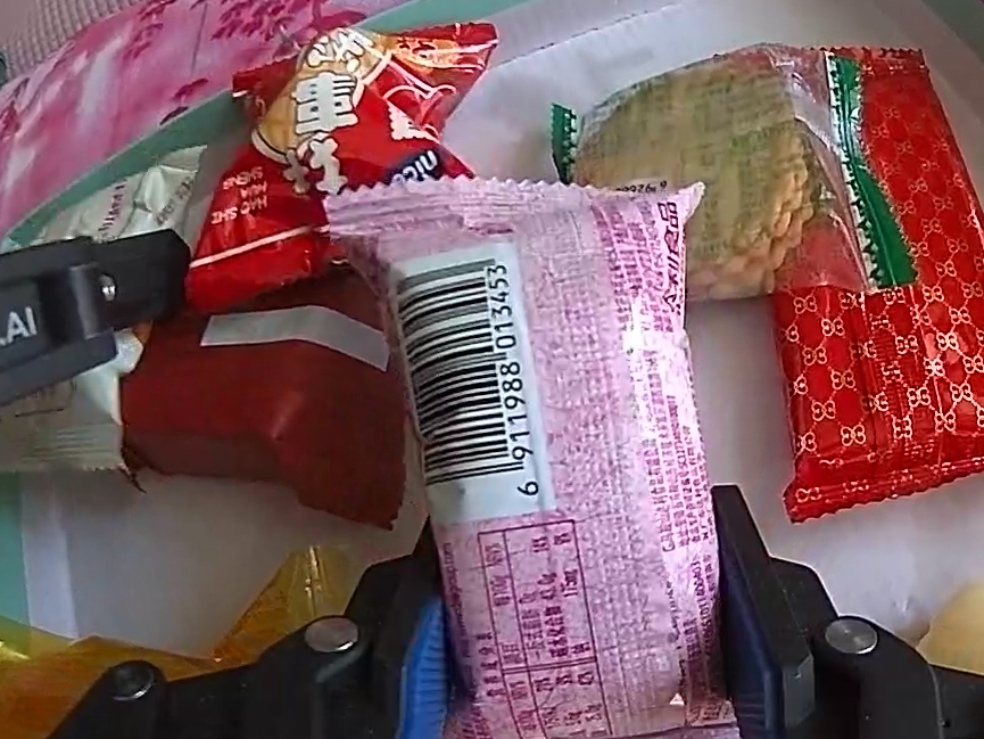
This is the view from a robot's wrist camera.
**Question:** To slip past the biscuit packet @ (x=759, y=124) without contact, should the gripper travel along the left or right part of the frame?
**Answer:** left

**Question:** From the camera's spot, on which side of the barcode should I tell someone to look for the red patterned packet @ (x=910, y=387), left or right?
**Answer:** right

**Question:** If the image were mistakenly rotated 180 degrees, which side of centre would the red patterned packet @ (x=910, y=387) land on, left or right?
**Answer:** left

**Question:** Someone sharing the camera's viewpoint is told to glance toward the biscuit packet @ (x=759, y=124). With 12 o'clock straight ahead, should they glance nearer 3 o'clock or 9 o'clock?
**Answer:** 3 o'clock

